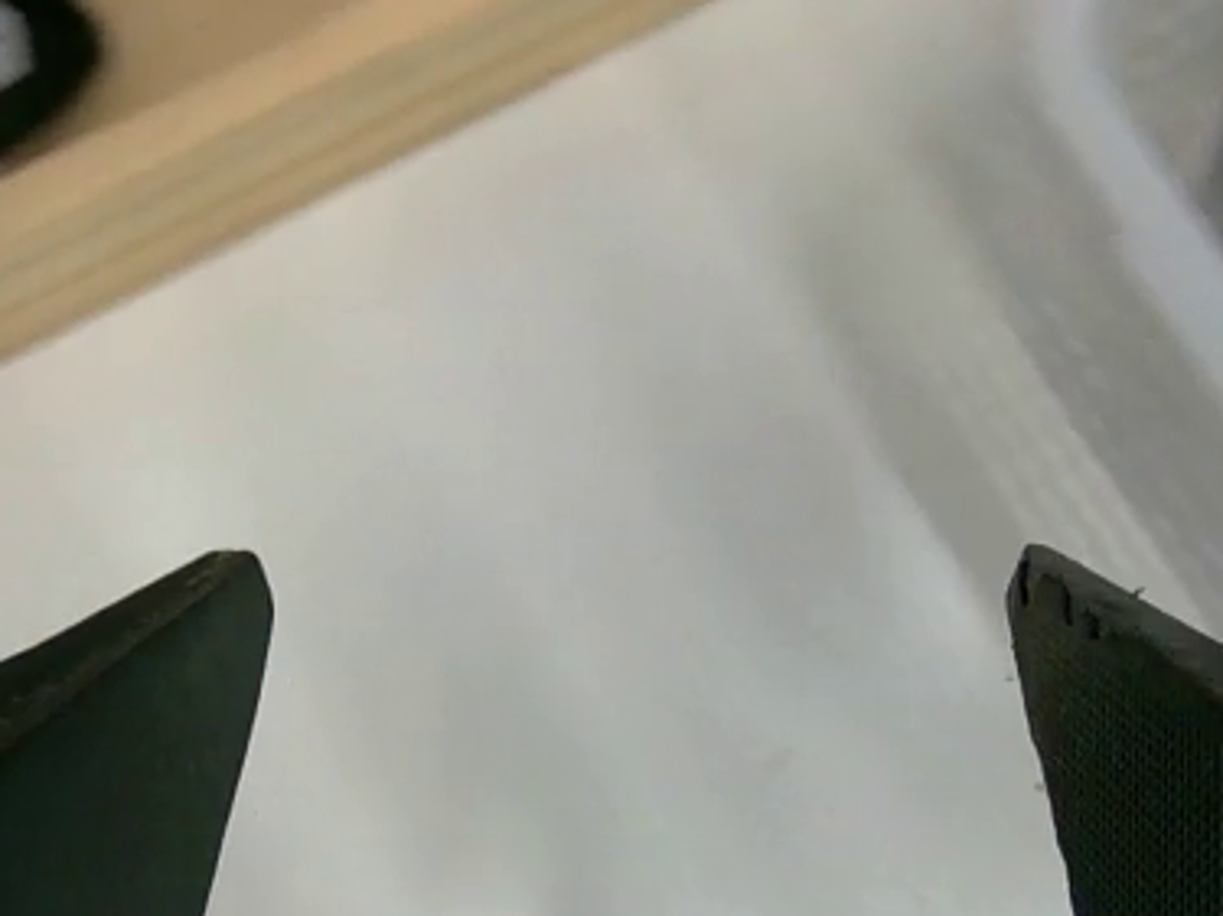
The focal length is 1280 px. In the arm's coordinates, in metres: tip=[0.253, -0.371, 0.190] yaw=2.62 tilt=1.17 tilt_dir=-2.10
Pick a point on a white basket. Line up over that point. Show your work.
White basket: at (1182, 8)
Where the gripper would land: (628, 702)
Gap right in the picture ≈ 0.122 m
Gap up in the picture ≈ 0.143 m
Picture right, in the arm's axes = (cos(yaw), sin(yaw)) = (cos(2.62), sin(2.62)) = (-0.867, 0.498)
Picture up, in the arm's axes = (-sin(yaw), cos(yaw)) = (-0.498, -0.867)
Move = gap right × picture right + gap up × picture up = 0.122 × (-0.867, 0.498) + 0.143 × (-0.498, -0.867) = (-0.177, -0.063) m
Target = tip + move = (0.253, -0.371) + (-0.177, -0.063) = (0.076, -0.434) m
Length of the move = √((-0.177)² + (-0.063)²) = 0.188 m
Lined up before moving (within 0.02 m)? 0.188 ≥ 0.02, so no
